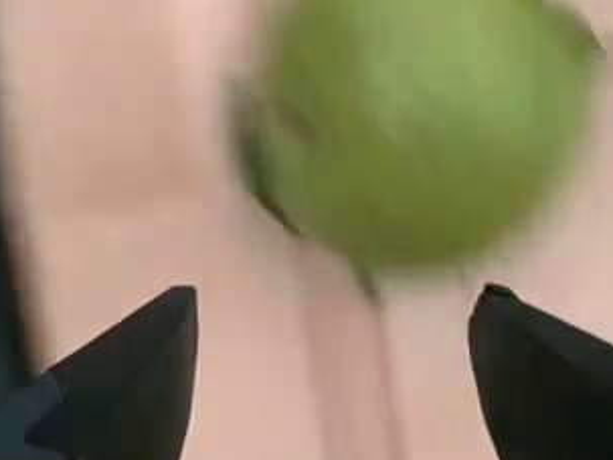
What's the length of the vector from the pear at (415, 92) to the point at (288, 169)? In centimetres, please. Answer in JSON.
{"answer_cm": 3}
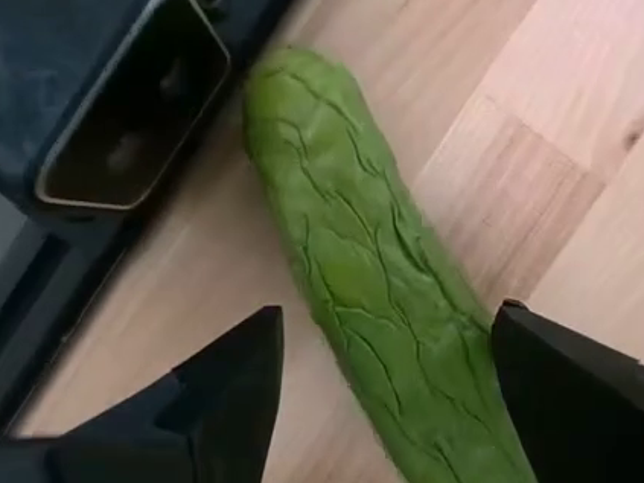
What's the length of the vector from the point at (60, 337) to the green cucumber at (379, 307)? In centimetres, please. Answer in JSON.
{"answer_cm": 9}
